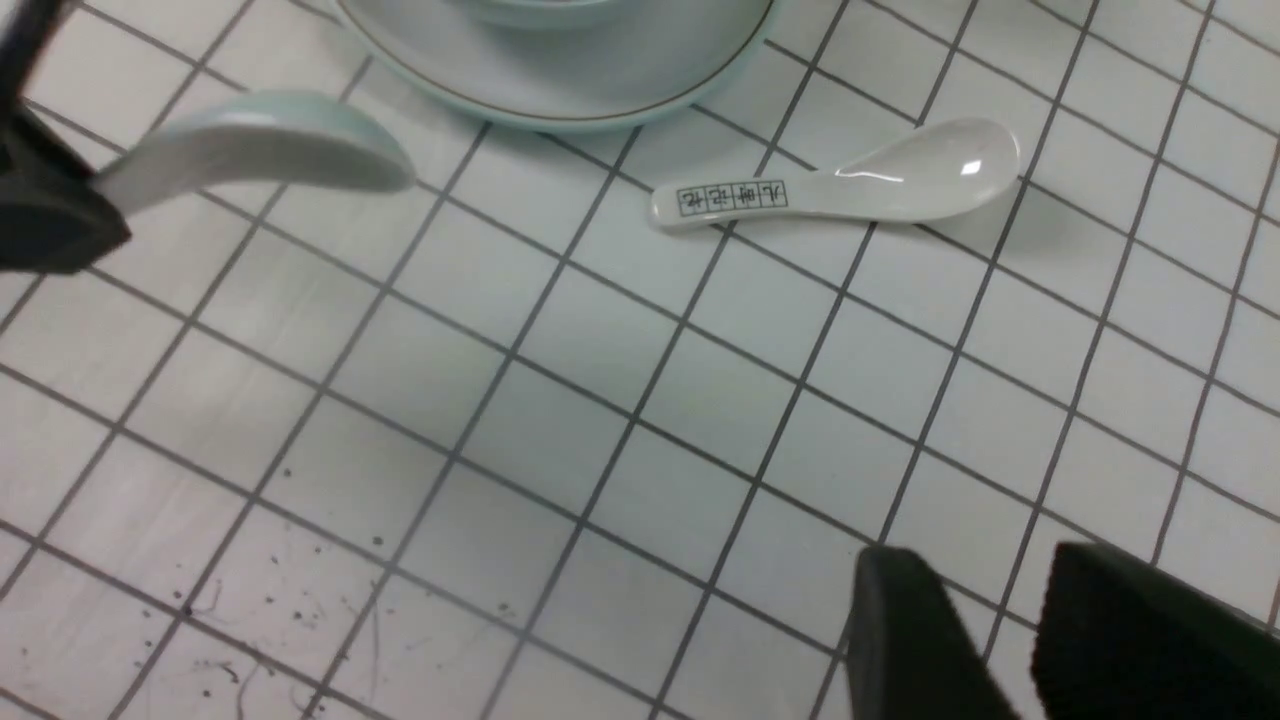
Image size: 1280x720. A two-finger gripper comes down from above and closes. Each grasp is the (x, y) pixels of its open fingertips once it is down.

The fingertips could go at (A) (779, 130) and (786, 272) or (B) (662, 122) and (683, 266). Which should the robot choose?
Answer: A

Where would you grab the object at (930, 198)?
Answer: [[816, 140], [828, 248]]

